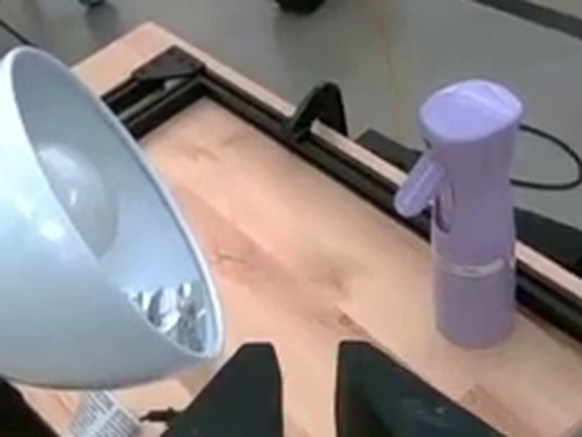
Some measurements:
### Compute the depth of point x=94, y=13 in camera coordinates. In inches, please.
107.1

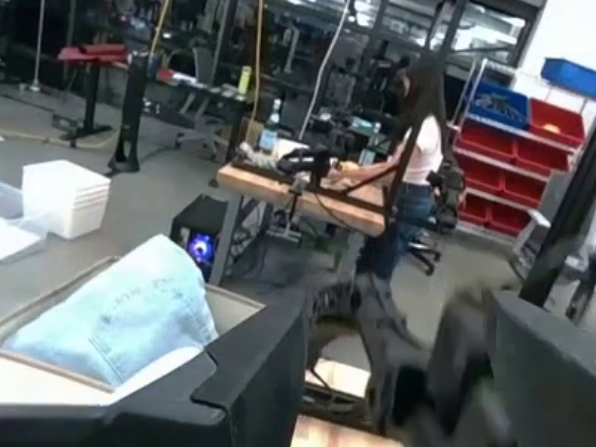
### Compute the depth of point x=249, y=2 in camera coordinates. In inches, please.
193.2

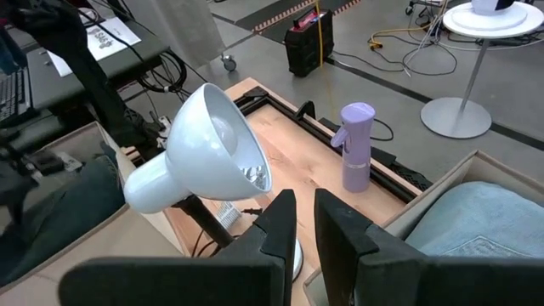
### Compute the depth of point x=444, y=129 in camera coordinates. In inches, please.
71.6

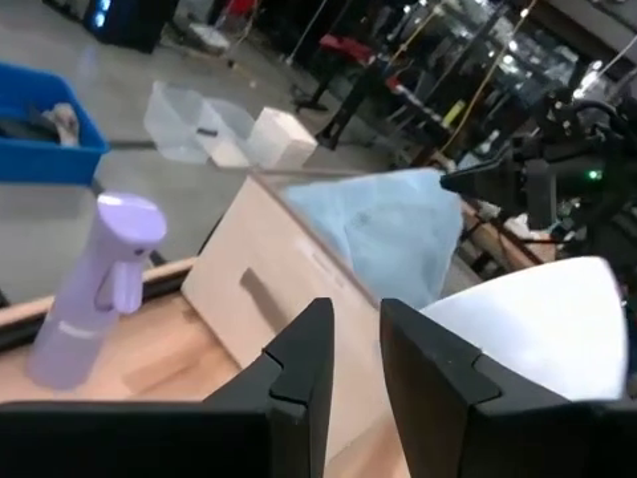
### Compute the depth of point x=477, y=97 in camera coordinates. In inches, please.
181.7

